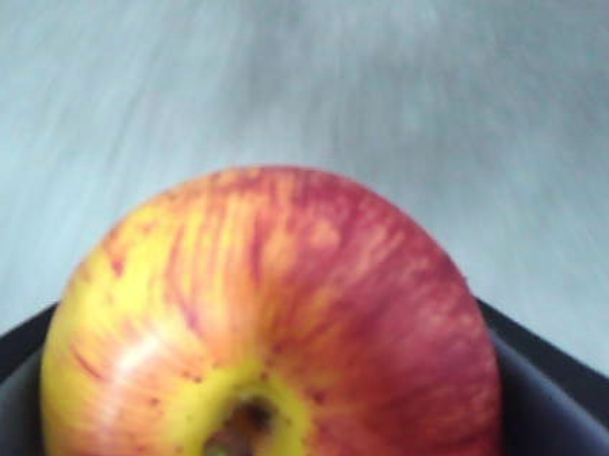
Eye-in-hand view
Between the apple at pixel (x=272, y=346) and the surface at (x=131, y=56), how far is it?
14.2 cm

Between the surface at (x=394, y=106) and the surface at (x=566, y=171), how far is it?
5.8 cm

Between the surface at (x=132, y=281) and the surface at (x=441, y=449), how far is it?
4.5 cm

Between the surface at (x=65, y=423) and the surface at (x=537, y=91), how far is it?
17.1 cm

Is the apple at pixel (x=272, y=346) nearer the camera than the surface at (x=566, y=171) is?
yep

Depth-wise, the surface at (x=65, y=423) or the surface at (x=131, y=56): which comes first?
the surface at (x=65, y=423)

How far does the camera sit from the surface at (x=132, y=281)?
8.6 cm

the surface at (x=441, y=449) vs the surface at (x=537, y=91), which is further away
the surface at (x=537, y=91)

